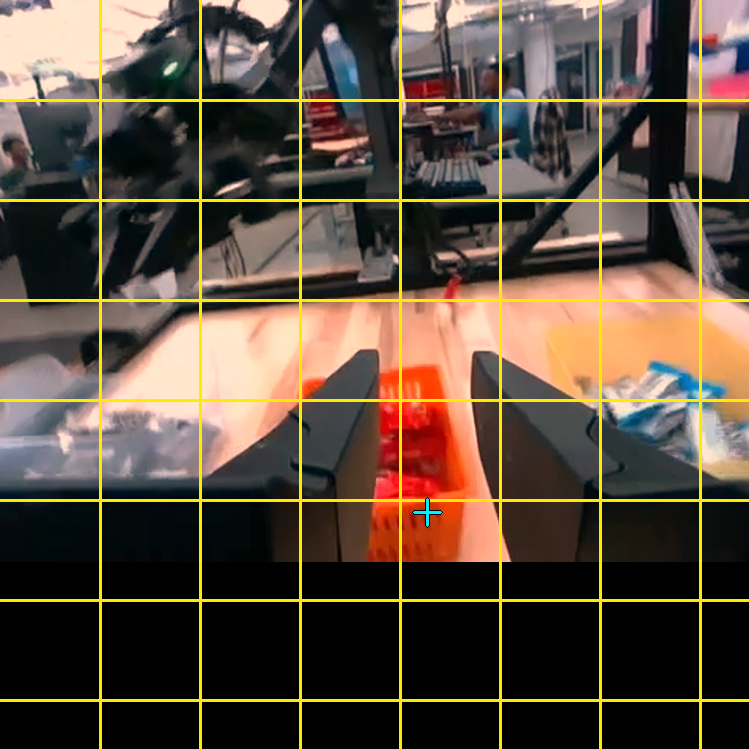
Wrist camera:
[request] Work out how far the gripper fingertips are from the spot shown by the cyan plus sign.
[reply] 19.6 cm, roughly.
